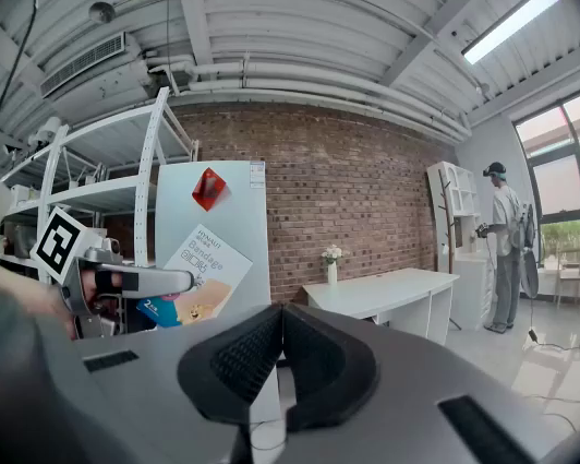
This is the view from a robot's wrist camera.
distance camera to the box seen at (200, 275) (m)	0.186
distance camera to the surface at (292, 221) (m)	1.364
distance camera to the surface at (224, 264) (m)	0.200
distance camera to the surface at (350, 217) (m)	1.471
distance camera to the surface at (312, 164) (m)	1.430
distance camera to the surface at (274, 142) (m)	1.375
